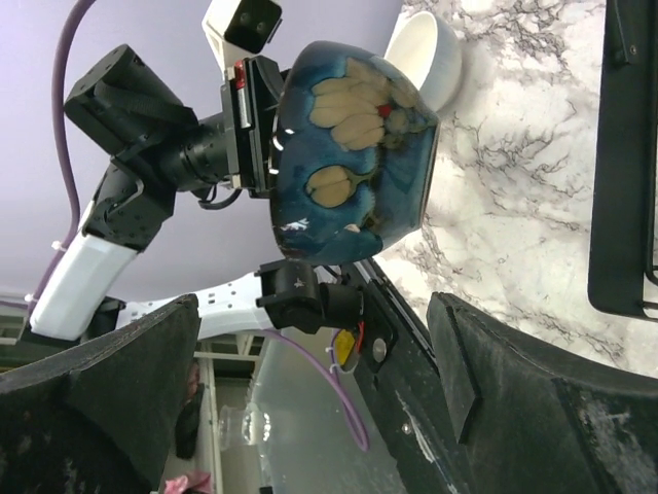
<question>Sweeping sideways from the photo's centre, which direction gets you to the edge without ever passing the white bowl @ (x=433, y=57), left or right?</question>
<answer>left</answer>
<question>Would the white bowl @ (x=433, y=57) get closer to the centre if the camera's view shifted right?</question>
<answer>yes</answer>
